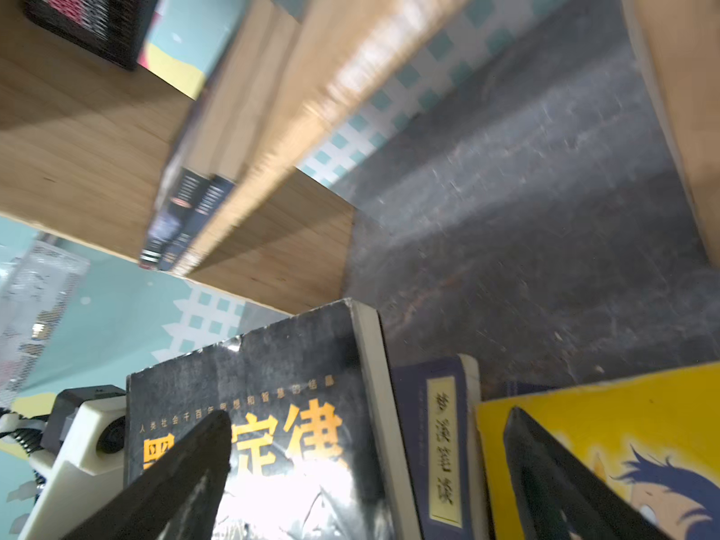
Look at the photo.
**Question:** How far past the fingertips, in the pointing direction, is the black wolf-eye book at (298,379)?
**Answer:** 2.9 centimetres forward.

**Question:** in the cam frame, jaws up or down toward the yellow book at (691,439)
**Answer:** Down from the camera's view.

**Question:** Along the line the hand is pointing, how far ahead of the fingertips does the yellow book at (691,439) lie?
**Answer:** Around 2.0 centimetres forward.

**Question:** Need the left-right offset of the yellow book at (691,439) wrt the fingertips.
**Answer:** I'd say 14.1 centimetres to the right.

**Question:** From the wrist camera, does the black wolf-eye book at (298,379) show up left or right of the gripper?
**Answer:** Hmm, left.

